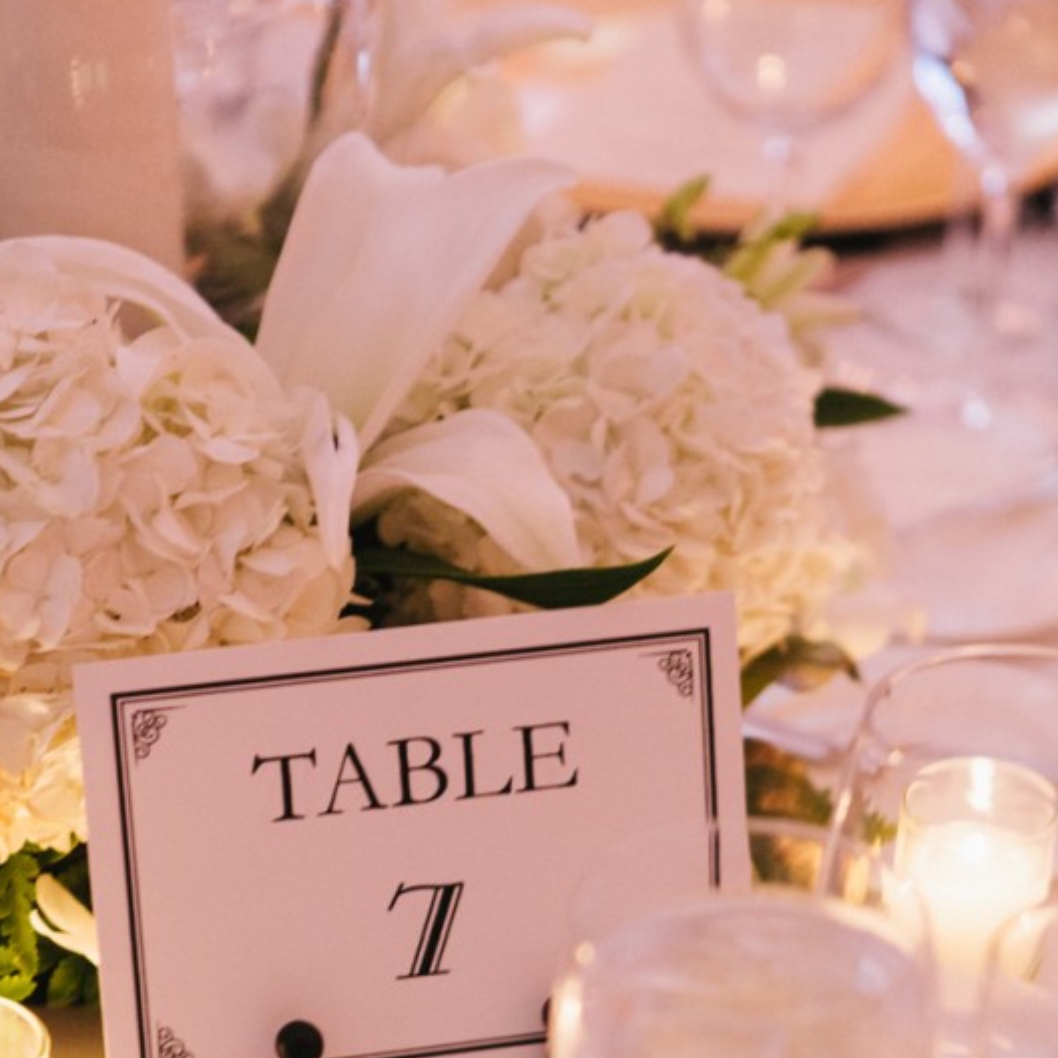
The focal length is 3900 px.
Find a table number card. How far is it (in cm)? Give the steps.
Pixel: (386, 838)
Opposite edges: (101, 972), (737, 677)
Span in pixels = √((737 - 101)² + (972 - 677)²) = 701 px
Physical span ≈ 19.2 cm
Depth = focal length · physical span / span in pixels = 3900 · 19.2 / 701 = 106.8 cm
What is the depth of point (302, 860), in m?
1.066
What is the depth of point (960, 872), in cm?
97.8
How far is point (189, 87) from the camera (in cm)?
114.7
